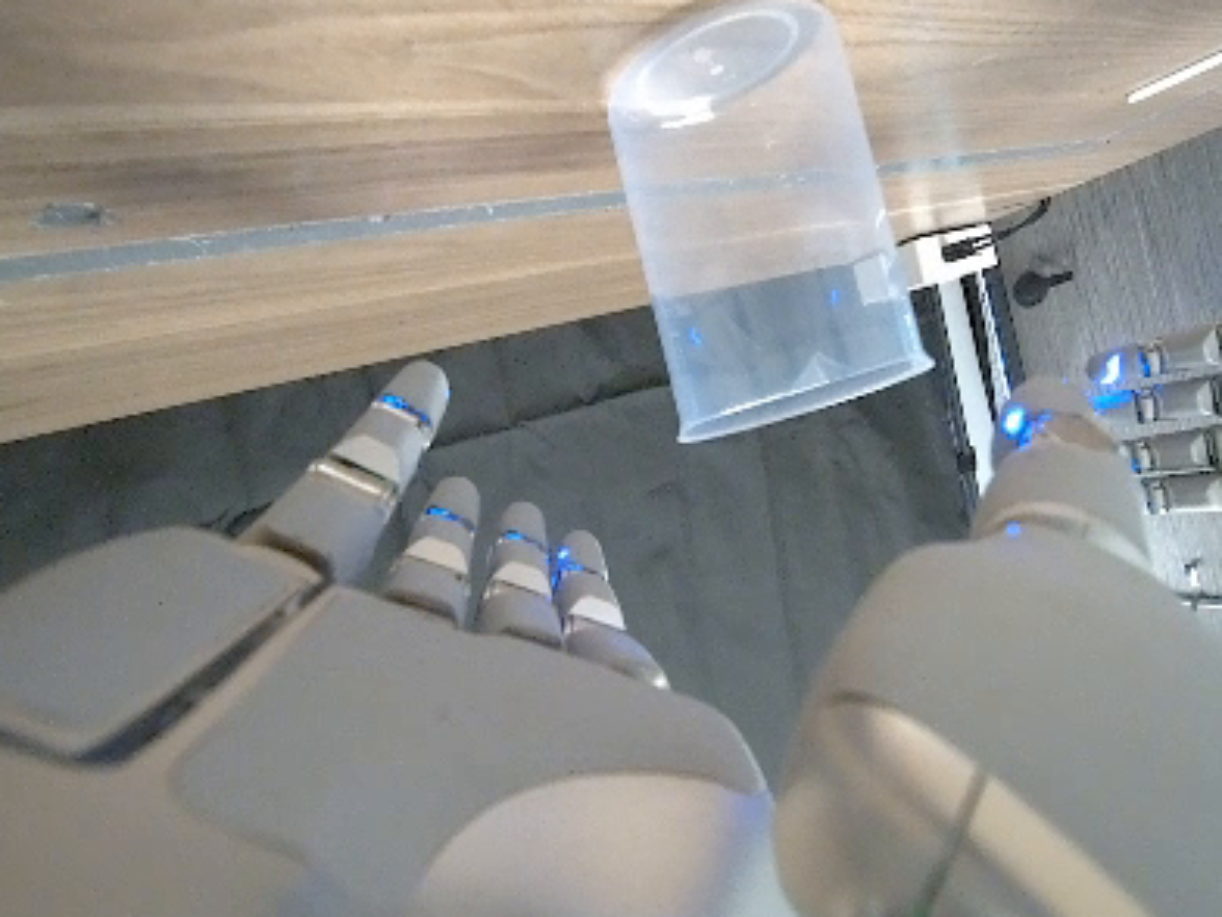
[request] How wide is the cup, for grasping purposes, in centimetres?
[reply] 6.6 cm.
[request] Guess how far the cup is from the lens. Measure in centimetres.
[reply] 17.7 cm.
